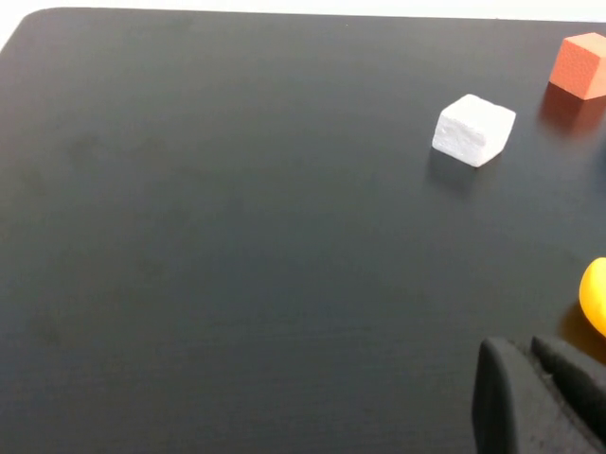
**depth from camera for the white foam cube near (473, 129)**
14.2 inches

**Which is closer to the camera if you compare the spot at pixel (528, 249) and the spot at pixel (148, 62)?**
the spot at pixel (528, 249)

**Give me the range from the camera to the spot at pixel (120, 185).**
13.0 inches

**distance from the white foam cube near (473, 129) to the spot at pixel (528, 249)?**
3.6 inches

**Could you estimate how far the spot at pixel (39, 97) is from the camera?**
15.9 inches

**Work out how far the spot at pixel (254, 302) is from the spot at pixel (39, 97).**
9.8 inches

